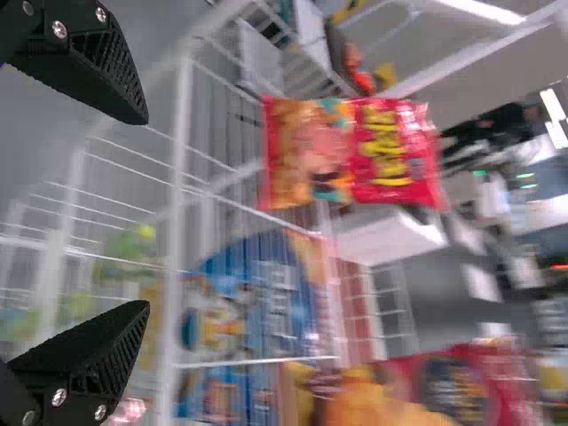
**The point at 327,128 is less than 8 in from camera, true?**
No.

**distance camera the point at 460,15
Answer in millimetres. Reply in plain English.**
The point at 460,15 has a depth from the camera of 392 mm.

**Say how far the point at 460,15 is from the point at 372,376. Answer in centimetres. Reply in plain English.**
Taking depth into account, the point at 460,15 and the point at 372,376 are 40.6 cm apart.

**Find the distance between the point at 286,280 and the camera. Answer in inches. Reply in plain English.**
The depth of the point at 286,280 is 19.0 in.

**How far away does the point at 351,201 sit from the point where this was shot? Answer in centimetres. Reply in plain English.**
Looking through the camera, the point at 351,201 is about 43.5 cm away.

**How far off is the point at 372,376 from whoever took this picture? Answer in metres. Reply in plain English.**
In this image, the depth of the point at 372,376 is roughly 0.347 m.

